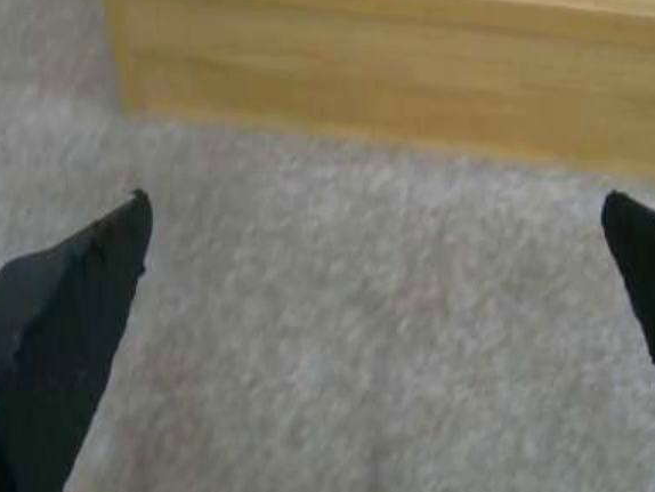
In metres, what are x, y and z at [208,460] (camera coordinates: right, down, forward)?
(-0.055, 0.074, 0.259)

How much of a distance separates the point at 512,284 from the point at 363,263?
0.087 metres

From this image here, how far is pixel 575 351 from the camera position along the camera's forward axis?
296mm

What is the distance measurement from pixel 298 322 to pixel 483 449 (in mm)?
106

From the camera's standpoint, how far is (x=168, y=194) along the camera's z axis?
351mm

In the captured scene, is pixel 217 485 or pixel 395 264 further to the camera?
pixel 395 264

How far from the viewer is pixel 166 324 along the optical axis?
0.299 metres

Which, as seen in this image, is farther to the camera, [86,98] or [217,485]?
[86,98]

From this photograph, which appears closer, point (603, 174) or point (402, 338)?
point (402, 338)

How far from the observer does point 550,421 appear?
27.3 centimetres

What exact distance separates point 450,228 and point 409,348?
0.248 feet

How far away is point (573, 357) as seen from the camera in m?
0.294

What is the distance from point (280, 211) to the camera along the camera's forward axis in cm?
34.8

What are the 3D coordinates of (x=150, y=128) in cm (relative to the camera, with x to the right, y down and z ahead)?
(-12.4, -6.2, 38.7)

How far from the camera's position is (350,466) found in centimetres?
25.8

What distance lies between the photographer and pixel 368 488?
25.3cm

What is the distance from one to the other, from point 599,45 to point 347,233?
187 mm

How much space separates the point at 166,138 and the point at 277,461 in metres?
0.199

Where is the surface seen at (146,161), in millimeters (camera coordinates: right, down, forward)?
(-120, -42, 369)

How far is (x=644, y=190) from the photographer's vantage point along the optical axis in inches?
14.03

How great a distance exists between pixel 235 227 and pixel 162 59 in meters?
0.112
